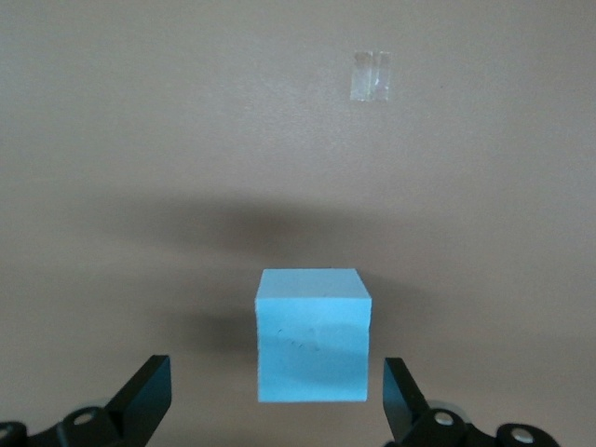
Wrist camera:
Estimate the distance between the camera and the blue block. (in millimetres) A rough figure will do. 192 millimetres
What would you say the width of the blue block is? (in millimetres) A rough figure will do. 59 millimetres
